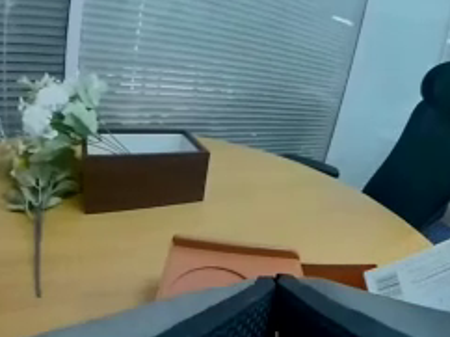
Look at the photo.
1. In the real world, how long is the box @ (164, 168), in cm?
19.7 centimeters
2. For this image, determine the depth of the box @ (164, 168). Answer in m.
0.426 meters
